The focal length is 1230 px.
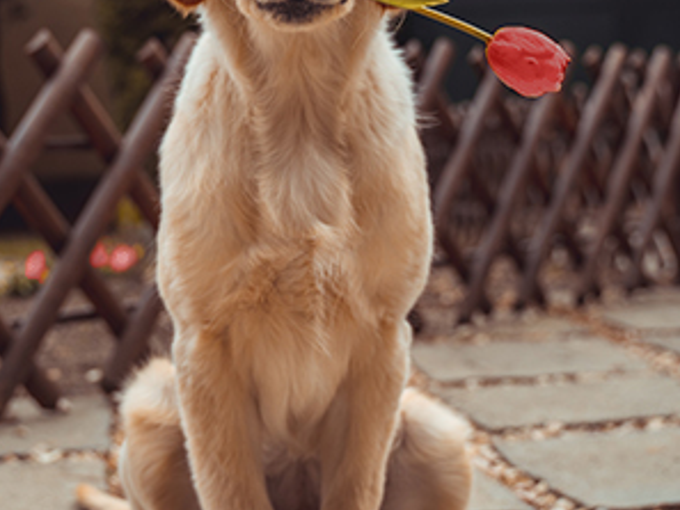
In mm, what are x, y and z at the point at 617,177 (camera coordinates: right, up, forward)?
(1500, 424, 6711)

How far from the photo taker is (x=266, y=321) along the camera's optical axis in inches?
84.4

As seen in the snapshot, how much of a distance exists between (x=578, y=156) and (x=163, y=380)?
4.28 m

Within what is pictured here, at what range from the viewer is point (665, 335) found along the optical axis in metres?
5.68

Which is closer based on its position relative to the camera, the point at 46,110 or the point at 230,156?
the point at 230,156

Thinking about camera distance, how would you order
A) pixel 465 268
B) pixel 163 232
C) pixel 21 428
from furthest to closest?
pixel 465 268 → pixel 21 428 → pixel 163 232

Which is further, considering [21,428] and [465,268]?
[465,268]

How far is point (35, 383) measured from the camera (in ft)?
14.3

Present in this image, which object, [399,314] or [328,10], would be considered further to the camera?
[399,314]

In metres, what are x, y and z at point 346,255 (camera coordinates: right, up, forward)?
(0.01, 0.00, 2.11)

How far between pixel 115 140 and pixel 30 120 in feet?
1.29

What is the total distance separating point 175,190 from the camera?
2.20 m

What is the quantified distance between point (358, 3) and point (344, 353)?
2.02 feet

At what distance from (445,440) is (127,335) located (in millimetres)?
2311

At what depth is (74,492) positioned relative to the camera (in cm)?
344

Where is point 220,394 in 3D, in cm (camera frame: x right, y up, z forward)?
(-21, -25, 220)

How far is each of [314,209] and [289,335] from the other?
0.23 meters

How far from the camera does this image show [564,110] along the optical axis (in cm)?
663

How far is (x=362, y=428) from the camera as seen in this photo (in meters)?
2.26

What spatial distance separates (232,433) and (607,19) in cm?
831

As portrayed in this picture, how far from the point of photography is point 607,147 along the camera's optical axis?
24.1ft

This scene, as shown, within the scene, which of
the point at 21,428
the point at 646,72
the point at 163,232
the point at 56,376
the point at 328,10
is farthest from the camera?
the point at 646,72

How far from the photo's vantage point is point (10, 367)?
4243 millimetres
